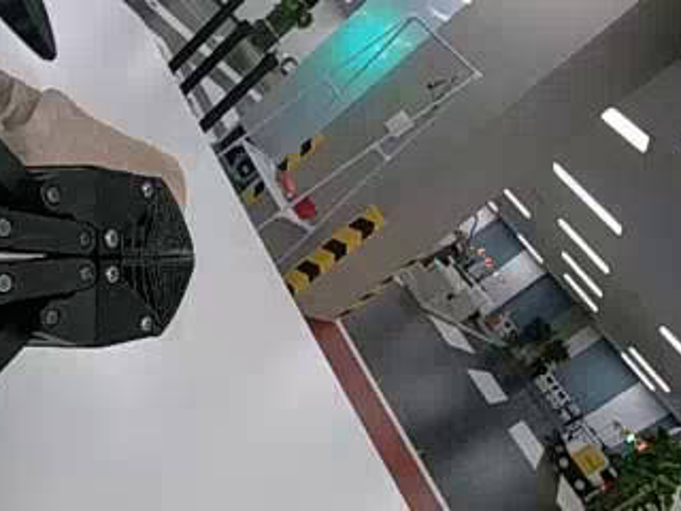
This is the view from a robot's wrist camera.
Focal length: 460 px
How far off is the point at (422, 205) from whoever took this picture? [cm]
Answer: approximately 253.5 centimetres
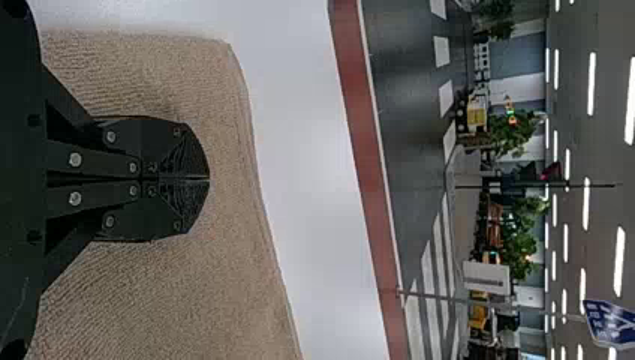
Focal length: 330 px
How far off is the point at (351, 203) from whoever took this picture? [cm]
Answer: approximately 45.3 centimetres
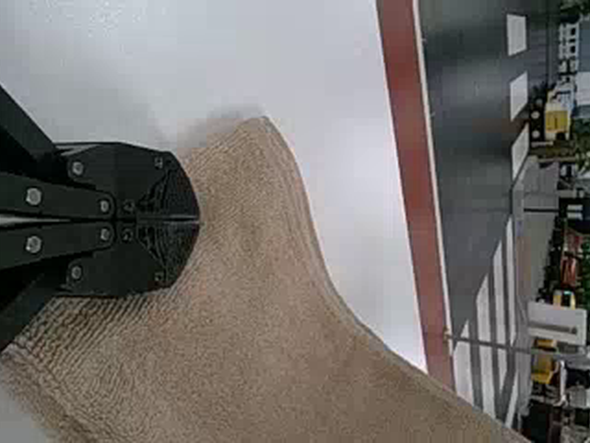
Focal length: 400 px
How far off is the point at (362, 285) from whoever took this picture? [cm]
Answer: approximately 39.2 centimetres
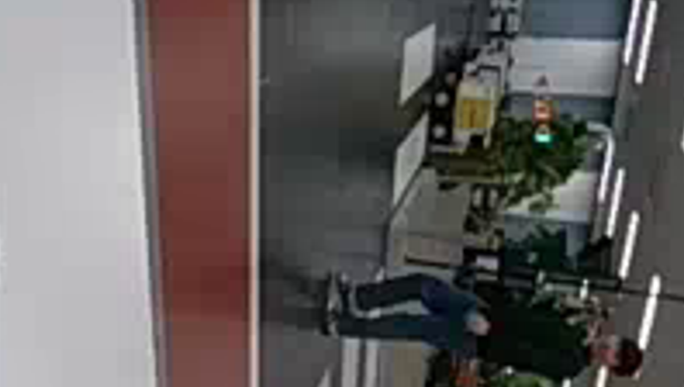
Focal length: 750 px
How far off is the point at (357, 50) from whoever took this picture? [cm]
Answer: approximately 498.4 centimetres
